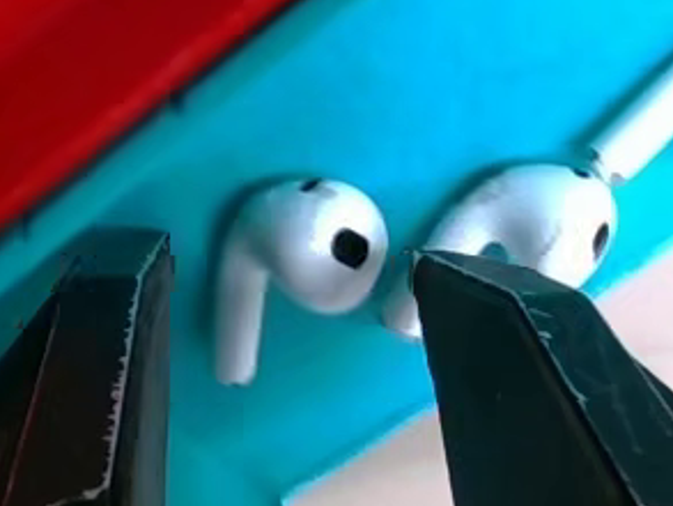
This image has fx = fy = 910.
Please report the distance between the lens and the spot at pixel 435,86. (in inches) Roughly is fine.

4 in

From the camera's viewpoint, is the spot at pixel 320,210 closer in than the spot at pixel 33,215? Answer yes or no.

no

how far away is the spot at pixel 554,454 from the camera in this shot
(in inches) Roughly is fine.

3 in

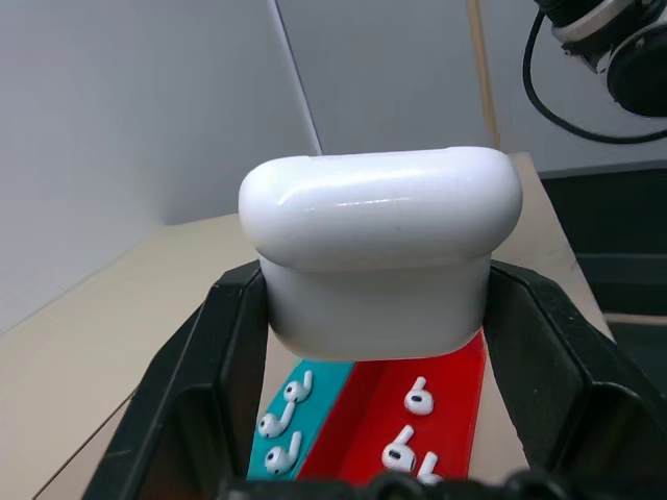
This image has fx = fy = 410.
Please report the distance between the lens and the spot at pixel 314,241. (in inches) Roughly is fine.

3 in

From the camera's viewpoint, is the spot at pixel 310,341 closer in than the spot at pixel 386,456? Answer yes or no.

yes

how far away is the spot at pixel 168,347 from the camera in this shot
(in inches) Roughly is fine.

3 in

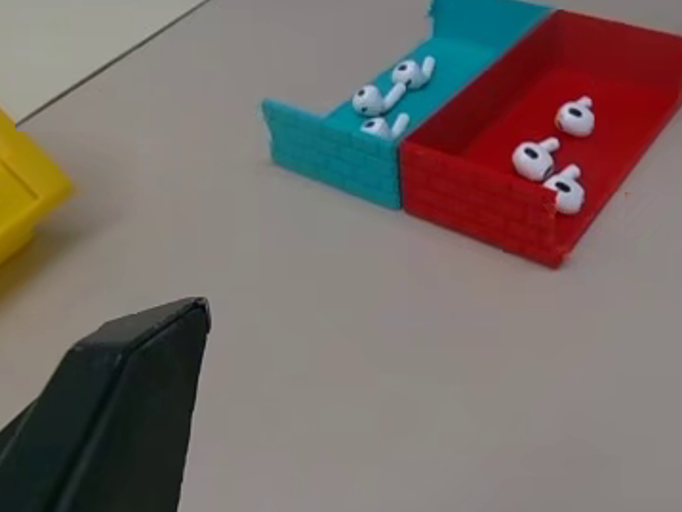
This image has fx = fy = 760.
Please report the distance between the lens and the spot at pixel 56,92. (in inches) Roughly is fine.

15 in

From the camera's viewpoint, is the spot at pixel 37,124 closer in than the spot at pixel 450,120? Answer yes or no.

no

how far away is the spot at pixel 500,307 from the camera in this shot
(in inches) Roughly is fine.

10 in

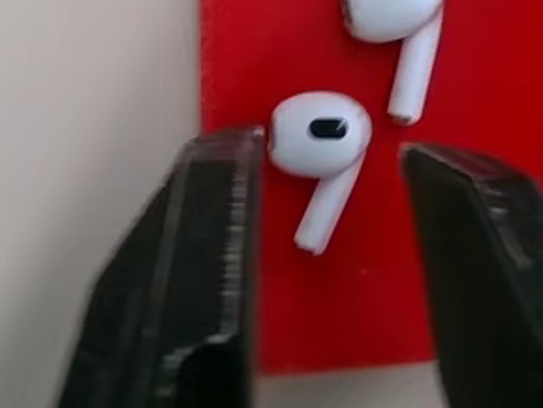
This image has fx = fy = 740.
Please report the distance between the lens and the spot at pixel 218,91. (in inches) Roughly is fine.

5 in

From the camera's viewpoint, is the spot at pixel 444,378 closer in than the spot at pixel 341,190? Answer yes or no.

yes

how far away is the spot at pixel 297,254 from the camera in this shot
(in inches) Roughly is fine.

6 in

